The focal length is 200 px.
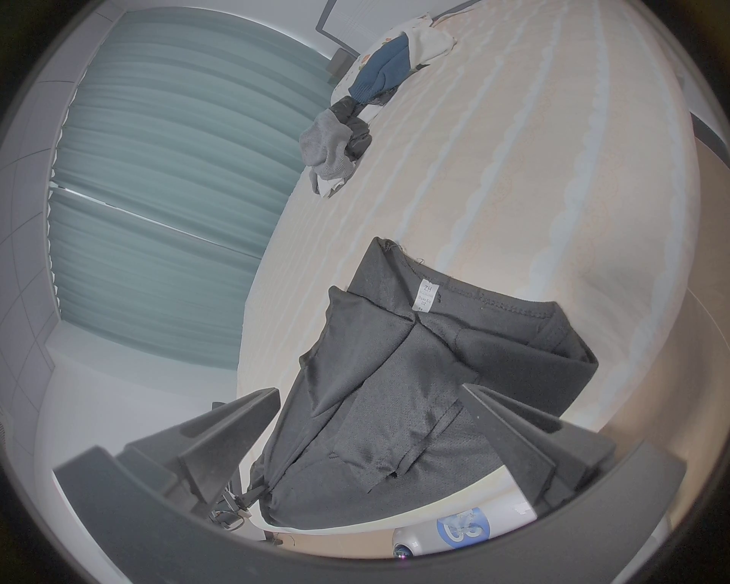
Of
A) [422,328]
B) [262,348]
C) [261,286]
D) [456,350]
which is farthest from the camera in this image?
[261,286]

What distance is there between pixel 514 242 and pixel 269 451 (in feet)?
1.662

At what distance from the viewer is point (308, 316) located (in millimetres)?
348

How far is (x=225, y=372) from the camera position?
2.053m

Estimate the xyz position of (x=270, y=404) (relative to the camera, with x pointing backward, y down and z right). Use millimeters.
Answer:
(-78, 52, -44)

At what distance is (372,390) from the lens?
0.166 meters

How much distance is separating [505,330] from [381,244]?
154 millimetres

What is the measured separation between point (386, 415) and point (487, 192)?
20.3 centimetres

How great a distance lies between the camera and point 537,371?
0.082 meters

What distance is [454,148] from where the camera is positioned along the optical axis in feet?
0.589

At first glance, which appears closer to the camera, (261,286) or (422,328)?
(422,328)

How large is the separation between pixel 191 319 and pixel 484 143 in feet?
7.802

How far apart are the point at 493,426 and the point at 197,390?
2.733m

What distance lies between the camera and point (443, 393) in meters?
0.117

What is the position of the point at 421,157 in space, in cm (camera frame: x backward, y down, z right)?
(-22.0, -17.5, 7.4)

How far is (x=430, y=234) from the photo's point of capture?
0.596 ft

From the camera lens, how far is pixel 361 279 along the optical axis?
0.231 m

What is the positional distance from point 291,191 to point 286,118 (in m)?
0.565

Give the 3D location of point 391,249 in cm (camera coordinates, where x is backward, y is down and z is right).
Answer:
(-21.1, -4.7, 2.9)

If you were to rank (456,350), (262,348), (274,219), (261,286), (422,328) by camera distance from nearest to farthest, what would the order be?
(456,350), (422,328), (262,348), (261,286), (274,219)

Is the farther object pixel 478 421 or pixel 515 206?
pixel 515 206

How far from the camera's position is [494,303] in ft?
0.384

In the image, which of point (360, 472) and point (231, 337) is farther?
point (231, 337)
